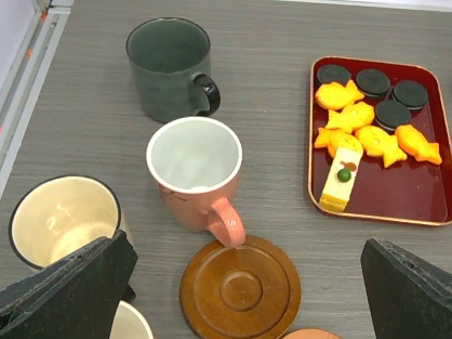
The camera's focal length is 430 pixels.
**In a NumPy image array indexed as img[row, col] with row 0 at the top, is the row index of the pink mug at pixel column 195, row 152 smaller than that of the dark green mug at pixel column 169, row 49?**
no

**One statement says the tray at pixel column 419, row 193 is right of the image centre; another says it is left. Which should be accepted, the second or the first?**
the first

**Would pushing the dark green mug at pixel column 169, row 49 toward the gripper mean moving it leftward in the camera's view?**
no

